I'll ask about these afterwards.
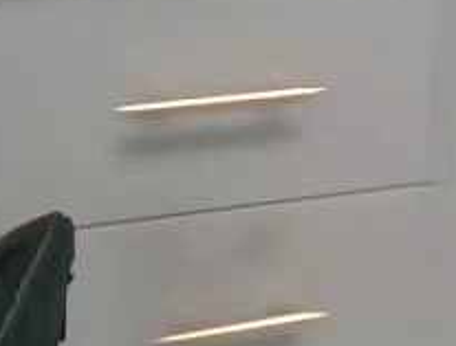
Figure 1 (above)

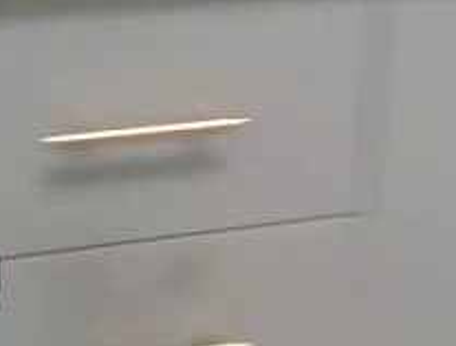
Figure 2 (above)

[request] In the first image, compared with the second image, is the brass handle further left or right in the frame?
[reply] right
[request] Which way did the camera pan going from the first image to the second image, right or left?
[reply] right
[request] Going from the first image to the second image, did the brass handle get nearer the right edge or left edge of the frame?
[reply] left edge
